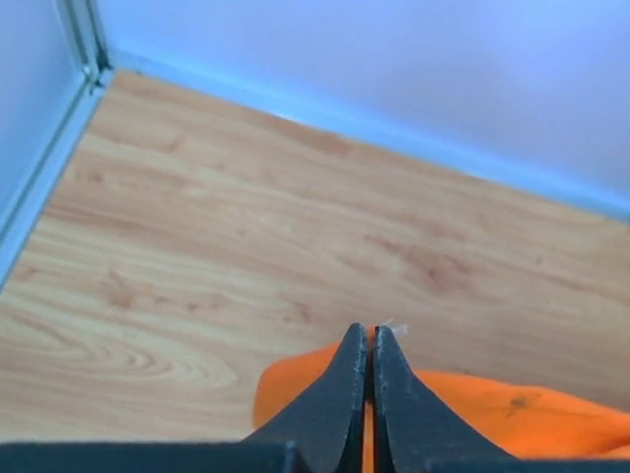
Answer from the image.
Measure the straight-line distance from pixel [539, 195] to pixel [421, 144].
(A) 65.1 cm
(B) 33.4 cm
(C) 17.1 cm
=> C
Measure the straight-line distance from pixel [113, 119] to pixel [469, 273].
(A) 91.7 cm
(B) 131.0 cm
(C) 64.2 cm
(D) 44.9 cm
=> D
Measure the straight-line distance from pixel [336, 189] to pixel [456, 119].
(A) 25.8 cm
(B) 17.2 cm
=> B
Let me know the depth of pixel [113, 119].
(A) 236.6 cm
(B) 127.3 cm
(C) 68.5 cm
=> C
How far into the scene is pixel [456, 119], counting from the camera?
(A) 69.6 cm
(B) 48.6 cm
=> A
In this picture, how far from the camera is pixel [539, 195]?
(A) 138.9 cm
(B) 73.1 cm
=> B
